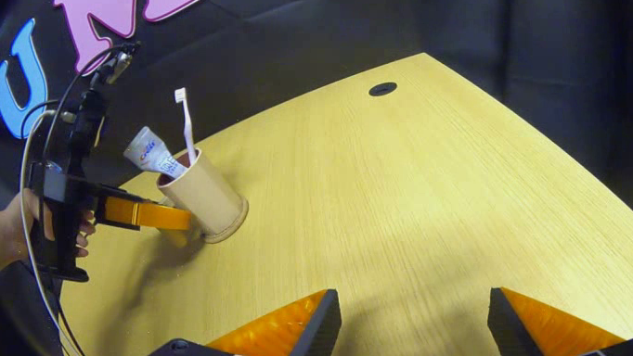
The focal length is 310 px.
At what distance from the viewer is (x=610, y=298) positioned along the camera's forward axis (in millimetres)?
118

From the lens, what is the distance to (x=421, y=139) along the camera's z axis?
1.176 feet

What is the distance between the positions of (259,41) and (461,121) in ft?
1.418

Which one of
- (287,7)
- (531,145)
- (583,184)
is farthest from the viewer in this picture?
(287,7)

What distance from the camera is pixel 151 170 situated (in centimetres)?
33.1

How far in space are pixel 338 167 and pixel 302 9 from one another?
0.374m

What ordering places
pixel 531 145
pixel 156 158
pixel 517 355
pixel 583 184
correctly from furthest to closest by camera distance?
pixel 156 158, pixel 531 145, pixel 583 184, pixel 517 355

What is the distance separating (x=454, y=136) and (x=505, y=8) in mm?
382

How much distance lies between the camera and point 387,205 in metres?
0.302

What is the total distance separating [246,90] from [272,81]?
0.205 feet

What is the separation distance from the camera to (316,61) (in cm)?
58.9

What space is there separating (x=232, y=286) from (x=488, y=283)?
26.2 centimetres

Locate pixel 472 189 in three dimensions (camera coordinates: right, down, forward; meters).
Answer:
(0.152, 0.014, 0.262)

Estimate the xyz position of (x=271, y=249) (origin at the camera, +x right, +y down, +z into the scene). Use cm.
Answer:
(-5.4, 9.1, 32.9)

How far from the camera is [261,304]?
0.904 feet

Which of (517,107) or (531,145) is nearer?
(531,145)

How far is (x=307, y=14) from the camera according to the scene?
1.663 feet

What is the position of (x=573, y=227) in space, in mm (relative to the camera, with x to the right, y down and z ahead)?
(208, 52, 176)

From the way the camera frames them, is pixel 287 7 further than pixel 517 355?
Yes

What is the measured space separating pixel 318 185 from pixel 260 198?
91 millimetres

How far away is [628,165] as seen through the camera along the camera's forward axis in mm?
317

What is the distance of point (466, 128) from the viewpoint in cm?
33.5

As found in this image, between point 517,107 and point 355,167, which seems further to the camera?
point 517,107
